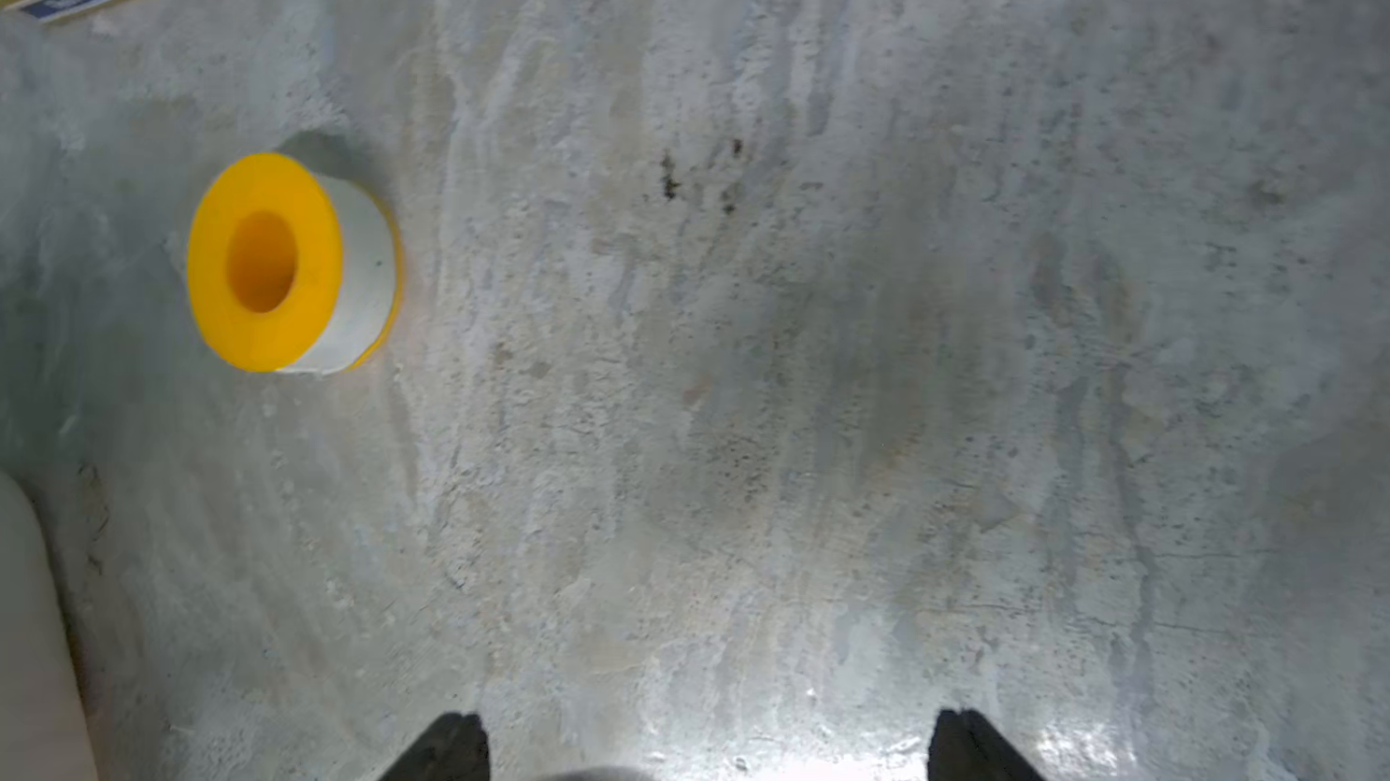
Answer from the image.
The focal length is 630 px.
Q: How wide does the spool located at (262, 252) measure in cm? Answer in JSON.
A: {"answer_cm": 6.0}
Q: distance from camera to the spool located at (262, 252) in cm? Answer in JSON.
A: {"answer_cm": 18.4}
